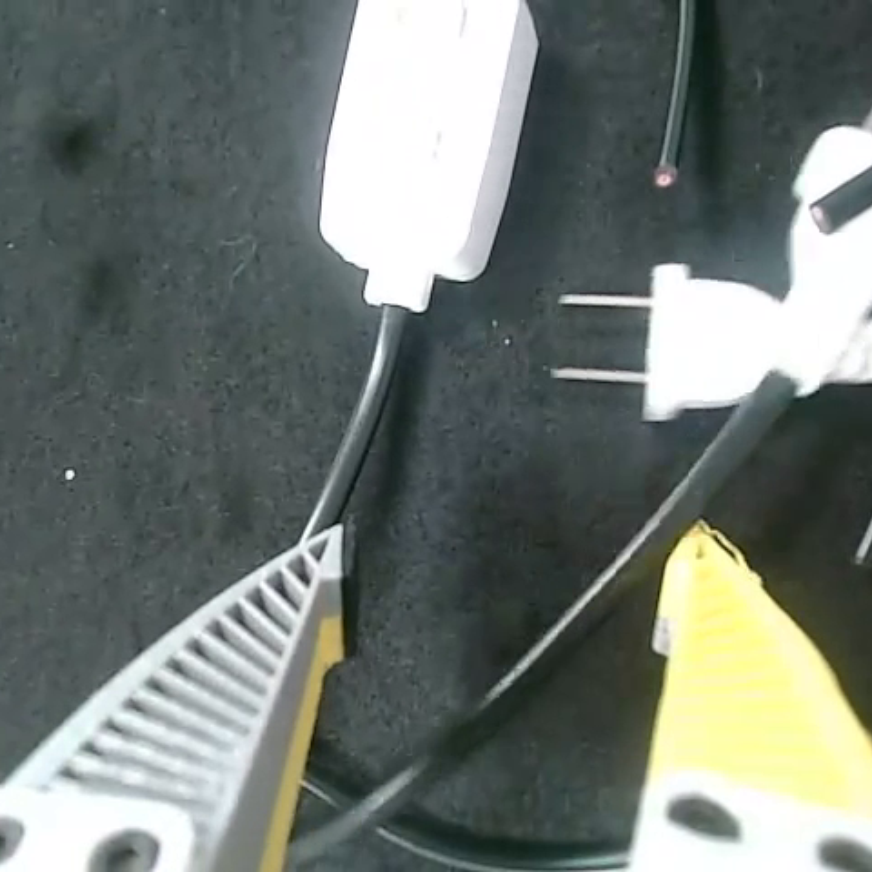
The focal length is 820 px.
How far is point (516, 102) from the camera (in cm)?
14.5
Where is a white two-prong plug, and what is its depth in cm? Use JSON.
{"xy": [723, 344], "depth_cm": 12.9}
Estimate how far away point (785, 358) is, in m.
0.122
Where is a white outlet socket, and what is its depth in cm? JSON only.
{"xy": [429, 128], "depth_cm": 14.0}
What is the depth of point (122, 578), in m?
0.169
